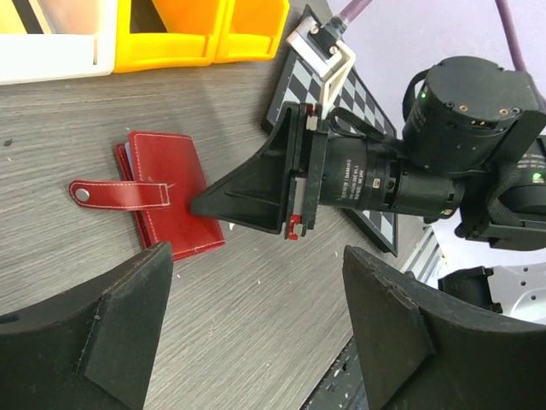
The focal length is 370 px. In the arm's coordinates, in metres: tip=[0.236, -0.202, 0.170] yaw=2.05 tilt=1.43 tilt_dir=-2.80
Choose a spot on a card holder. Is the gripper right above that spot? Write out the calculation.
Card holder: pixel (163, 177)
Spot straight below the gripper: (94, 312)
Error right in the image ≈ 0.021 m
Error up in the image ≈ 0.105 m
Image right, in the arm's axes = (cos(yaw), sin(yaw)) = (cos(2.05), sin(2.05)) = (-0.461, 0.887)
Image up, in the arm's axes = (-sin(yaw), cos(yaw)) = (-0.887, -0.461)
Move = error right * image right + error up * image up = 0.021 * (-0.461, 0.887) + 0.105 * (-0.887, -0.461) = (-0.103, -0.030) m
New position = tip + move = (0.236, -0.202) + (-0.103, -0.030) = (0.133, -0.232) m
Distance to move = sqrt((-0.103)^2 + (-0.030)^2) = 0.107 m
Lined up (within 0.02 m)? 0.107 >= 0.02, so no
